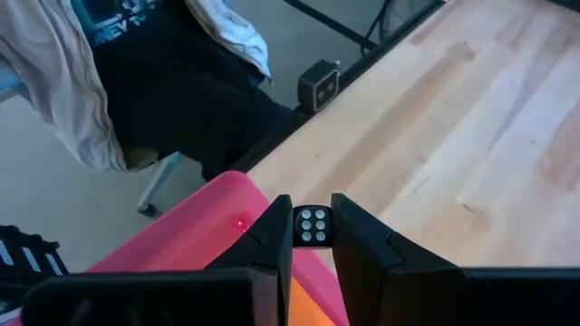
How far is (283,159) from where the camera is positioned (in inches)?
13.85

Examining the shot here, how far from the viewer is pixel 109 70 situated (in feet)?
2.13

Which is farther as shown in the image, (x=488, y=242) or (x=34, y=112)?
(x=34, y=112)

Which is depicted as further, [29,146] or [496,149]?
[29,146]

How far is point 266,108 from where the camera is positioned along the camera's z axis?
2.125 ft

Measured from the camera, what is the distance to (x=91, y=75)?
0.62 m

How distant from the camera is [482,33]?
0.45 meters

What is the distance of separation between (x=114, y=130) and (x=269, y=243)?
0.78m

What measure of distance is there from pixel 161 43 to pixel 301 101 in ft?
1.58

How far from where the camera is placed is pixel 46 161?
1358 mm

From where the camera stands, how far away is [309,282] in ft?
0.91

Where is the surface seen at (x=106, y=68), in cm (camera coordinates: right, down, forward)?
(-40.3, -20.7, 64.6)

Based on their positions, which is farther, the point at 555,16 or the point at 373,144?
the point at 555,16

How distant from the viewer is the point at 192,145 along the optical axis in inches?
26.77

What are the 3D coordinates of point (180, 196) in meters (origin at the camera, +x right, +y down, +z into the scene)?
(-0.454, 0.144, 1.237)

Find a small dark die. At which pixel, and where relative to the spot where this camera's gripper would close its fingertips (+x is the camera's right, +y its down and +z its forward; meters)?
(314,225), offset (-0.002, 0.003, -0.009)

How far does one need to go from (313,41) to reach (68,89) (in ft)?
4.50

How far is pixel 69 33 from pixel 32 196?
1.07 meters
